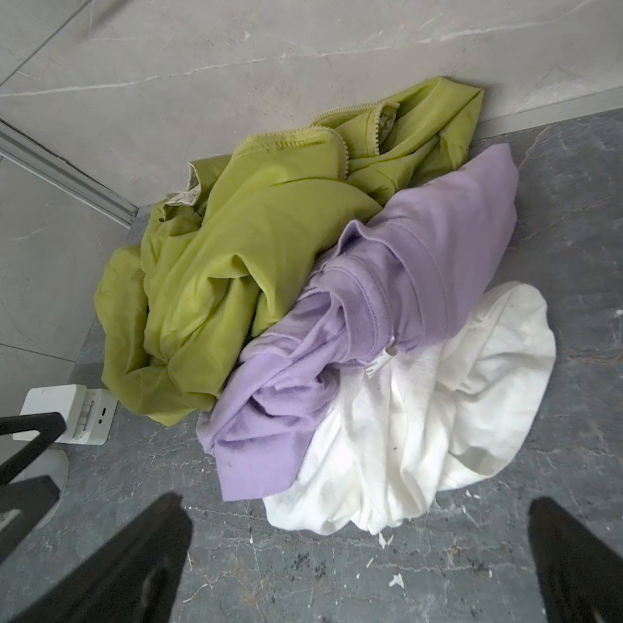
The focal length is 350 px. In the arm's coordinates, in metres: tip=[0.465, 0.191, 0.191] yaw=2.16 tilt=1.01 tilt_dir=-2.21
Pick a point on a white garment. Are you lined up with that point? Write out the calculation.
White garment: at (446, 409)
Spot straight below the gripper: (478, 499)
Gap right in the picture ≈ -0.006 m
Gap up in the picture ≈ 0.050 m
Picture right, in the arm's axes = (cos(yaw), sin(yaw)) = (cos(2.16), sin(2.16)) = (-0.556, 0.831)
Picture up, in the arm's axes = (-sin(yaw), cos(yaw)) = (-0.831, -0.556)
Move = gap right × picture right + gap up × picture up = -0.006 × (-0.556, 0.831) + 0.050 × (-0.831, -0.556) = (-0.038, -0.033) m
Target = tip + move = (0.465, 0.191) + (-0.038, -0.033) = (0.427, 0.158) m
Distance to move = √((-0.038)² + (-0.033)²) = 0.050 m
Lined up (within 0.02 m)? 0.050 ≥ 0.02, so no
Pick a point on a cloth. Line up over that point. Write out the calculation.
Cloth: at (398, 290)
Spot straight below the gripper: (478, 499)
Gap right in the picture ≈ -0.012 m
Gap up in the picture ≈ 0.106 m
Picture right, in the arm's axes = (cos(yaw), sin(yaw)) = (cos(2.16), sin(2.16)) = (-0.556, 0.831)
Picture up, in the arm's axes = (-sin(yaw), cos(yaw)) = (-0.831, -0.556)
Move = gap right × picture right + gap up × picture up = -0.012 × (-0.556, 0.831) + 0.106 × (-0.831, -0.556) = (-0.081, -0.069) m
Target = tip + move = (0.465, 0.191) + (-0.081, -0.069) = (0.384, 0.122) m
Distance to move = √((-0.081)² + (-0.069)²) = 0.106 m
Lined up before moving (within 0.02 m)? 0.106 ≥ 0.02, so no
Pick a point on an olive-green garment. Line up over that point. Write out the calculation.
Olive-green garment: at (230, 259)
Spot straight below the gripper: (478, 499)
Gap right in the picture ≈ -0.099 m
Gap up in the picture ≈ 0.123 m
Picture right, in the arm's axes = (cos(yaw), sin(yaw)) = (cos(2.16), sin(2.16)) = (-0.556, 0.831)
Picture up, in the arm's axes = (-sin(yaw), cos(yaw)) = (-0.831, -0.556)
Move = gap right × picture right + gap up × picture up = -0.099 × (-0.556, 0.831) + 0.123 × (-0.831, -0.556) = (-0.047, -0.151) m
Target = tip + move = (0.465, 0.191) + (-0.047, -0.151) = (0.418, 0.040) m
Distance to move = √((-0.047)² + (-0.151)²) = 0.158 m
Lined up before moving (within 0.02 m)? 0.158 ≥ 0.02, so no
